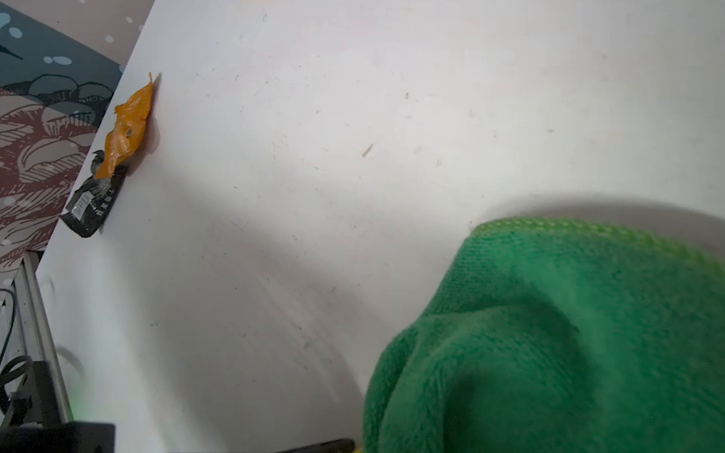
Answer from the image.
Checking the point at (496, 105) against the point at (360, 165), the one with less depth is the point at (496, 105).
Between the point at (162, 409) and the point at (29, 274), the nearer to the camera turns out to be the point at (162, 409).
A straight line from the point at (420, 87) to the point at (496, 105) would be 3.9 cm long.
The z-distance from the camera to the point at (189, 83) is 31.1 cm.
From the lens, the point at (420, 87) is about 14.9 cm away.
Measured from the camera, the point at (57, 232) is 46.2 cm away.
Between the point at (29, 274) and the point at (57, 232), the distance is 6.7 cm.
